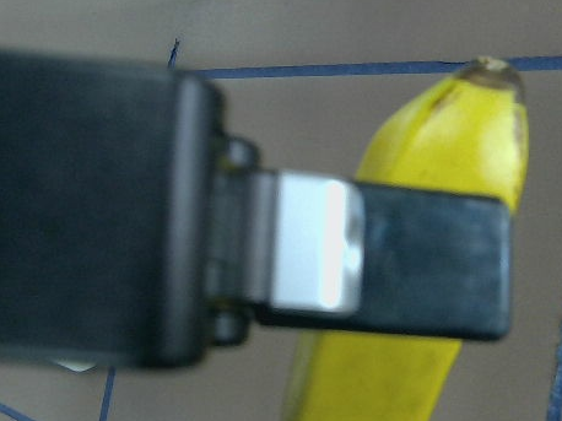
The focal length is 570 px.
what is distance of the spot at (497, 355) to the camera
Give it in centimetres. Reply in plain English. The spot at (497, 355) lies at roughly 39 centimetres from the camera.
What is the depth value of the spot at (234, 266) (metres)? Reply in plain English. The z-distance from the camera to the spot at (234, 266) is 0.08 metres.
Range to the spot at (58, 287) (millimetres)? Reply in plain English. The estimated depth of the spot at (58, 287) from the camera is 66 millimetres.
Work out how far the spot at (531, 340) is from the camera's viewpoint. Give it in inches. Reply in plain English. Along the camera's viewing axis, the spot at (531, 340) is 15 inches out.
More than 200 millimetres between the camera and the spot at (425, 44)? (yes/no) yes
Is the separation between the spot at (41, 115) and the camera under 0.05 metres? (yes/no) no
